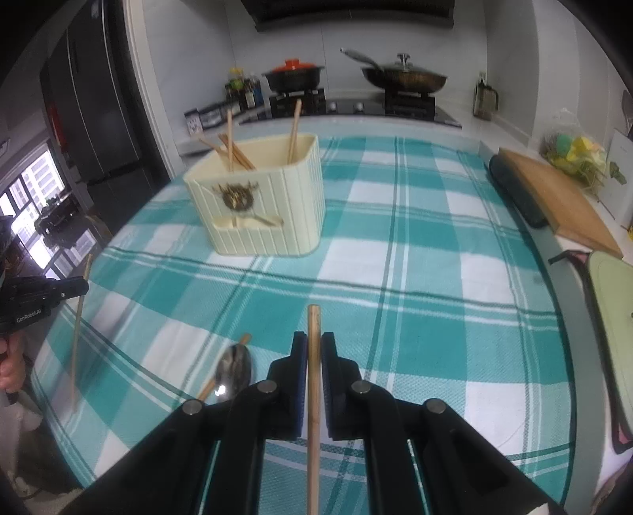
| the spoon near (234, 370) depth (from camera) (inches) | 7.8 |
| the holder near (257, 206) depth (from camera) (inches) | 10.3 |
| the chopstick near (246, 338) depth (from camera) (inches) | 9.4 |
| the spot at pixel (388, 114) depth (from camera) (inches) | 24.0 |
| the spot at pixel (206, 256) depth (from camera) (inches) | 13.3 |
